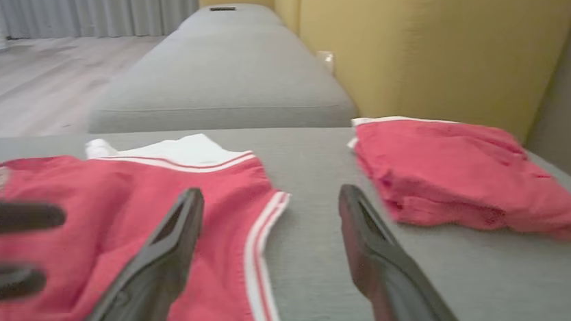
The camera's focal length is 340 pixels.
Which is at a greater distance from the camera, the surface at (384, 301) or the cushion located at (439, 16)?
The cushion located at (439, 16) lies farther out.
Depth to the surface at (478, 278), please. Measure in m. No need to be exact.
0.23 m from the camera.
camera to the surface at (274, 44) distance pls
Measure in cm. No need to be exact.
Maybe 106 cm.
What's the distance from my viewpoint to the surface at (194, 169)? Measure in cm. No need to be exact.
Close to 30 cm.
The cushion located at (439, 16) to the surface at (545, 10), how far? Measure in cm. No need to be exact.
I'd say 17 cm.
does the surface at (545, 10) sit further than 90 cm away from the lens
no
